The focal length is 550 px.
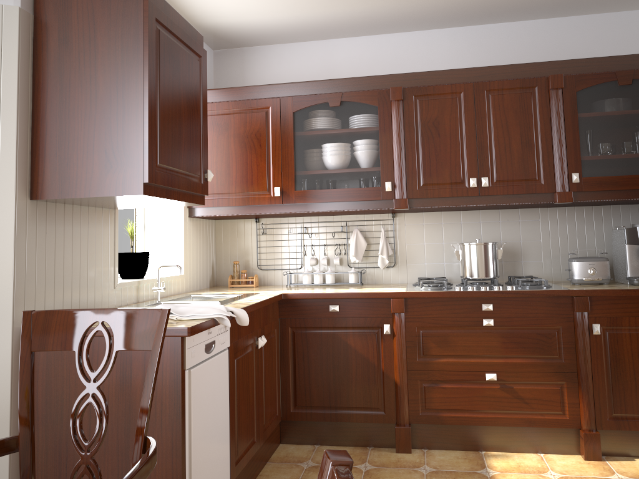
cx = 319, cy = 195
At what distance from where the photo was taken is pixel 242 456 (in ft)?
7.70

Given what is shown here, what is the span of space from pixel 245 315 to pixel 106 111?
924 mm

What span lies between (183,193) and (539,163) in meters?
1.89

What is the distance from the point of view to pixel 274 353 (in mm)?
2902

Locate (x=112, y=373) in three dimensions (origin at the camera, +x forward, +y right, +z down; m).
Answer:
(1.84, -0.69, 0.60)

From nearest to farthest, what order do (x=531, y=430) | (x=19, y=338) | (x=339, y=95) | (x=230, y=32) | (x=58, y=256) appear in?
(x=19, y=338)
(x=58, y=256)
(x=531, y=430)
(x=339, y=95)
(x=230, y=32)

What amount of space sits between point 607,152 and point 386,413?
1.79 metres

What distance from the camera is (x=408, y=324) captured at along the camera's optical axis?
2.89 m

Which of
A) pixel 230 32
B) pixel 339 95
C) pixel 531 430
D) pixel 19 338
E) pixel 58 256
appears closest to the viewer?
pixel 19 338

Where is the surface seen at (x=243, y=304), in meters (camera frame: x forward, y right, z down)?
(2.48, -0.34, 0.49)

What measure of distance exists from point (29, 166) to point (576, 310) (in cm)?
251

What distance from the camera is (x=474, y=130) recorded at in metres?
3.03

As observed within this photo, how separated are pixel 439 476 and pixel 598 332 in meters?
1.04

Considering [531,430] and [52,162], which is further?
[531,430]

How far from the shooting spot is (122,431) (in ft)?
5.95

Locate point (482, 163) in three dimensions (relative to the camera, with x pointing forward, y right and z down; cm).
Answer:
(301, 89, -18)

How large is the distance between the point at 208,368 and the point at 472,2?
2.48m

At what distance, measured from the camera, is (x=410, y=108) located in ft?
10.2

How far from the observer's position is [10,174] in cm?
190

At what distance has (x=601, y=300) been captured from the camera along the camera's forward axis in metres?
2.73

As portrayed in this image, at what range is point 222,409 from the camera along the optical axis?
211 centimetres

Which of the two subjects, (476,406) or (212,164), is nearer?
(476,406)
